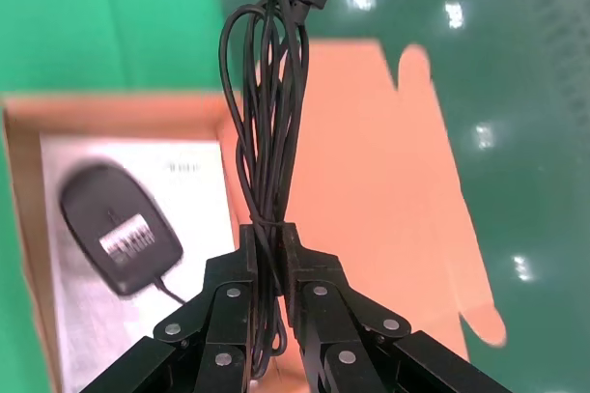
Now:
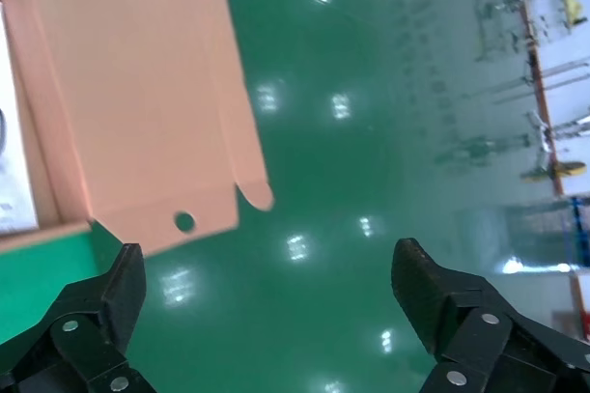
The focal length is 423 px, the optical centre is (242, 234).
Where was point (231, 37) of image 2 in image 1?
[445, 140]
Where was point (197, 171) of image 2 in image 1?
[417, 307]
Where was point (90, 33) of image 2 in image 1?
[310, 168]
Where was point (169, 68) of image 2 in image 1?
[386, 190]
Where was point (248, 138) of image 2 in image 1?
[468, 257]
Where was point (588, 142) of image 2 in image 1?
out of view
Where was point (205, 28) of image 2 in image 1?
[419, 137]
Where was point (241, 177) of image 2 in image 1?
[465, 305]
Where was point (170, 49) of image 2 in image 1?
[386, 169]
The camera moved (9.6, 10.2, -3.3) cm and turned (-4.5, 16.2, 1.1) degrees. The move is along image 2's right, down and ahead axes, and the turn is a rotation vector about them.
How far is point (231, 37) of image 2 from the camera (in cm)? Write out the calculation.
Same point in image 1: (445, 140)
Lens distortion: small
Corrected for the turn = (445, 140) rotated by (4.5, -16.2, -1.1) degrees = (313, 112)
Shift in x = 313 − 231 = 82 px
Pixels from centre = 313 − 242 = 71 px
Depth = (focal length × move right − pixels from centre × move ahead) ÷ shift = (423 × 9.6 − 71 × (-3.3)) ÷ 82 = (4060.8 − (-234.3)) ÷ 82 = 4295.1 ÷ 82 = 52.4 cm
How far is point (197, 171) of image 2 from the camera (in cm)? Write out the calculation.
Same point in image 1: (417, 307)
Lens distortion: small
Corrected for the turn = (417, 307) rotated by (4.5, -16.2, -1.1) degrees = (288, 267)
Shift in y = 267 − 171 = 96 px
Pixels from centre = 267 − 234 = 33 px
Depth = (focal length × move down − pixels from centre × move ahead) ÷ shift = (423 × 10.2 − 33 × (-3.3)) ÷ 96 = (4314.6 − (-108.9)) ÷ 96 = 4423.5 ÷ 96 = 46.1 cm
